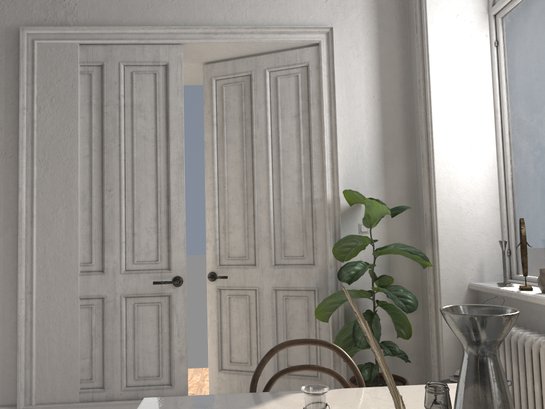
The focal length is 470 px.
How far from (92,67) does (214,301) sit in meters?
2.08

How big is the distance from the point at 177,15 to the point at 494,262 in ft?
9.78

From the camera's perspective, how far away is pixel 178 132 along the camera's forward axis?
11.9 feet

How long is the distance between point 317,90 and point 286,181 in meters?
0.75

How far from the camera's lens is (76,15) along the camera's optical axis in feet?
11.9

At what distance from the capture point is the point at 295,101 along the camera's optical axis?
380 centimetres

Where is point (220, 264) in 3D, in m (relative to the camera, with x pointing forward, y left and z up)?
(3.94, 0.44, -0.47)

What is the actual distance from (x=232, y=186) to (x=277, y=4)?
149 cm

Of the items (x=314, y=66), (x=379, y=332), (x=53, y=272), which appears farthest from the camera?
(x=314, y=66)

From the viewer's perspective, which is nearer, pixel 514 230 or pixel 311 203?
pixel 514 230

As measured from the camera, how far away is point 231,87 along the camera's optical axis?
400cm

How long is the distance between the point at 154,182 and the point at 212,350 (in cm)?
146

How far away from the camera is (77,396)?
344cm

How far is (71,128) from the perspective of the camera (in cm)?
356

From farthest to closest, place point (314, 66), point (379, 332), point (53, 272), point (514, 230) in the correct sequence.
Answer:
point (314, 66) > point (53, 272) > point (514, 230) > point (379, 332)

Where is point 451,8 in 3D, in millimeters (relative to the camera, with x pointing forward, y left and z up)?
(3412, -1295, 1443)

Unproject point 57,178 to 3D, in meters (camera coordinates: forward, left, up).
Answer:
(3.53, 1.61, 0.22)

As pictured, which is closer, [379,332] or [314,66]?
[379,332]

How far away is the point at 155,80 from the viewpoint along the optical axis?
3665 millimetres

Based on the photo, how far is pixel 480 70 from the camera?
11.1ft

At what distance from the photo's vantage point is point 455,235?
330 cm

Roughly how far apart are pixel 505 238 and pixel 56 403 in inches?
134

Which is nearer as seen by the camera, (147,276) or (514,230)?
(514,230)
